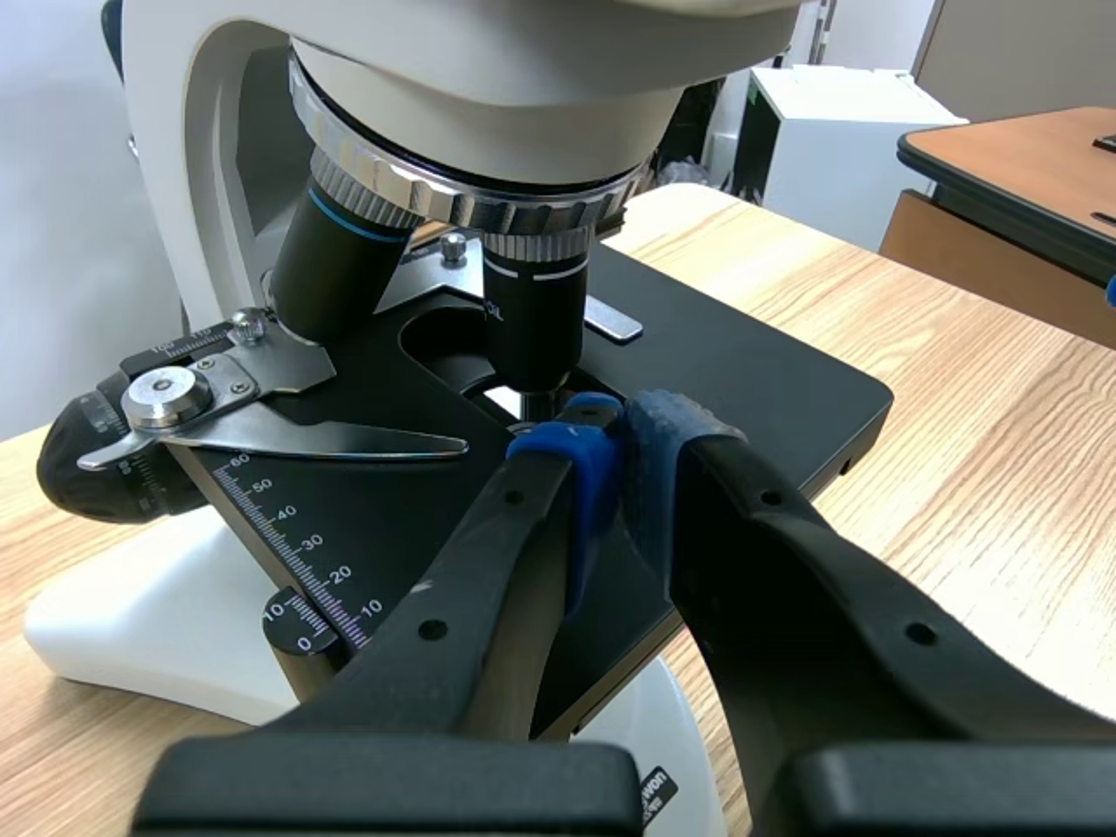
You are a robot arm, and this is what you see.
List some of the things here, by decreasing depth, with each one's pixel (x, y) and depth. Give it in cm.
white cabinet: [818, 145], 160.9 cm
brown desk: [1020, 215], 75.8 cm
brown desk: [989, 482], 40.8 cm
white microscope: [576, 82], 9.2 cm

